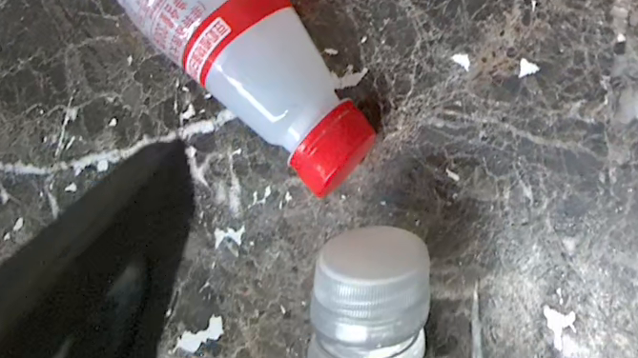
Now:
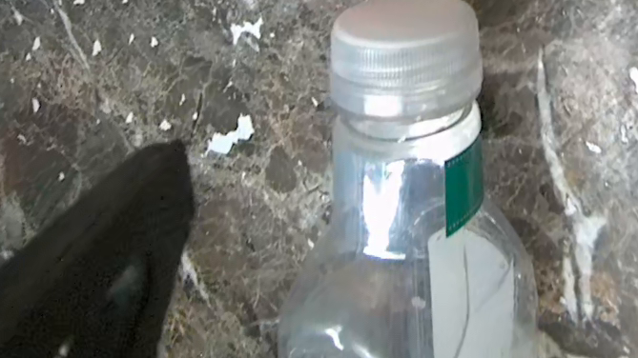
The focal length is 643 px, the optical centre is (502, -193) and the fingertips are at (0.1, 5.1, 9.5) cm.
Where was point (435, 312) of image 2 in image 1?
out of view
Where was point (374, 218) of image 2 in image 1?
out of view
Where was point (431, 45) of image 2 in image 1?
[394, 283]
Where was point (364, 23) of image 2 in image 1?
[342, 259]
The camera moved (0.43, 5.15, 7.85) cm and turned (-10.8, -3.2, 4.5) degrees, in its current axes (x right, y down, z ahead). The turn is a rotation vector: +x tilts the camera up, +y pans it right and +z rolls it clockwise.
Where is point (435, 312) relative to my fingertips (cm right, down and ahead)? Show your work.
Match in image 1: out of view, so can't triangulate
Depth ≈ 15.4 cm
Right of the camera ≈ -1.6 cm
Down from the camera ≈ 11.3 cm
From the fingertips = (right, down, depth) − fingertips = (-1.6, 11.3, 15.4) − (0.1, 5.1, 9.5) = (-1.7, 6.2, 5.9) cm
Between the fingers? no
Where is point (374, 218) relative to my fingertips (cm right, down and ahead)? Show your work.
Match in image 1: out of view, so can't triangulate
Depth ≈ 15.9 cm
Right of the camera ≈ -3.2 cm
Down from the camera ≈ 9.5 cm
From the fingertips = (right, down, depth) − fingertips = (-3.2, 9.5, 15.9) − (0.1, 5.1, 9.5) = (-3.3, 4.4, 6.4) cm
Between the fingers? no
